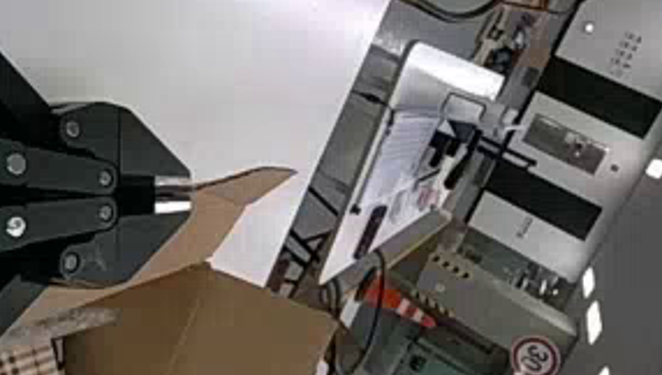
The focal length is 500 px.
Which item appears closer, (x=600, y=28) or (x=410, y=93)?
(x=410, y=93)

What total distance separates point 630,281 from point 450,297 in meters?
2.874

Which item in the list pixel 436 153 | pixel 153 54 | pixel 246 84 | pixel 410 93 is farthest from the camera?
pixel 436 153

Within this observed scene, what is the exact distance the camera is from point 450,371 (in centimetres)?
1099.4

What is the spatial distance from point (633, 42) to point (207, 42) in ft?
35.295

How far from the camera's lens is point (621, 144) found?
30.263 feet

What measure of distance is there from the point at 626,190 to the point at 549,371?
6.242 meters

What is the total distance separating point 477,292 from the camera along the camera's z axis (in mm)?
8009

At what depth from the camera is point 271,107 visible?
444 millimetres

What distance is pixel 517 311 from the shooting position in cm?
772.6

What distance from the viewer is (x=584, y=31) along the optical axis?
936.6 cm

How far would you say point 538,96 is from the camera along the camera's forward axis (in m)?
9.903

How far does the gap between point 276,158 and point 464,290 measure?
8140mm

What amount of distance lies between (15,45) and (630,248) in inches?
333.04

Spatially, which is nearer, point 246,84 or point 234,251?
point 246,84

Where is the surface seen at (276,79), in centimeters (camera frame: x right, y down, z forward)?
(-4.4, -9.0, 42.6)

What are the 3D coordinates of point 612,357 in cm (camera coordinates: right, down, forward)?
(324.1, 197.0, 538.2)

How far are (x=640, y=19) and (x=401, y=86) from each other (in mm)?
10130

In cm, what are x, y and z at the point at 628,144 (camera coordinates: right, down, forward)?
(581.5, -84.7, 916.1)

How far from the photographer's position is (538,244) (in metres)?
10.175

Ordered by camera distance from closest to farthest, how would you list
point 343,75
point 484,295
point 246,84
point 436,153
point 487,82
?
point 246,84, point 343,75, point 436,153, point 487,82, point 484,295

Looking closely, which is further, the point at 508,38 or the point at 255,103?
the point at 508,38

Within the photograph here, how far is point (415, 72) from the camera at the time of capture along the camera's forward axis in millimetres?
1060
